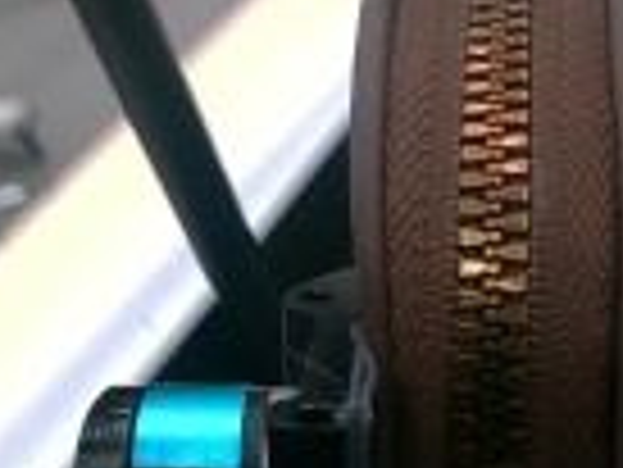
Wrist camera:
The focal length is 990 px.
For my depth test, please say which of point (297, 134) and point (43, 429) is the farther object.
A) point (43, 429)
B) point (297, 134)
B

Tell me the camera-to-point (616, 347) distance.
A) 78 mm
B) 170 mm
A

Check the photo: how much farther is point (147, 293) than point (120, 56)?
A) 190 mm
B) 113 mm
B

